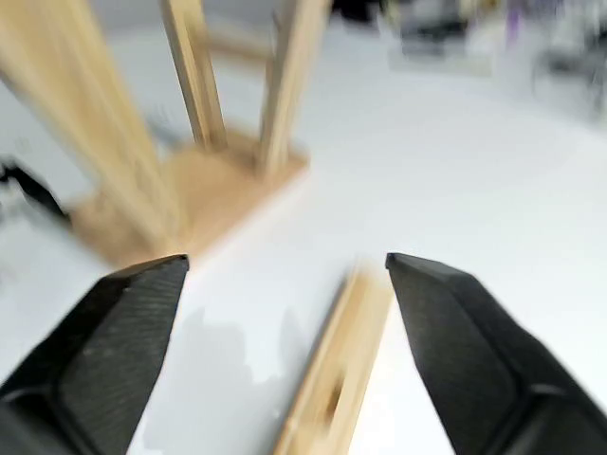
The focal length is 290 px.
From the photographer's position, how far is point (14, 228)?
278 millimetres

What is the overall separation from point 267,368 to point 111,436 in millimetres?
147

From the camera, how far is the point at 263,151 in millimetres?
290

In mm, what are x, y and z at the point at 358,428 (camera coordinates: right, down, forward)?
(37, 116, 181)

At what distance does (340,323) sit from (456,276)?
0.493ft

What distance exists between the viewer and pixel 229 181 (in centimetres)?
30.5

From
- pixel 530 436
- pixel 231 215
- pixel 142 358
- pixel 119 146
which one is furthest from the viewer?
pixel 231 215

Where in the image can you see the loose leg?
(332, 378)

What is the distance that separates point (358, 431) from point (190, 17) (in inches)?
13.01

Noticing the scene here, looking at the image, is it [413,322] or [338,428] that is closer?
[413,322]

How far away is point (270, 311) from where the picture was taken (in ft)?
0.750

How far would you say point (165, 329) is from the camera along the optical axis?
0.086 m

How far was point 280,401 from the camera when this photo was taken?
0.187 m

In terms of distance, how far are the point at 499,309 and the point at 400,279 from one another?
0.107 ft

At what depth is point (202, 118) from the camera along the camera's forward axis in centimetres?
30.3

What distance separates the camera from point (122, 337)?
65mm

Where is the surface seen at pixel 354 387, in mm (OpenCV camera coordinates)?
(35, 91, 183)

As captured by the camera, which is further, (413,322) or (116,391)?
(413,322)
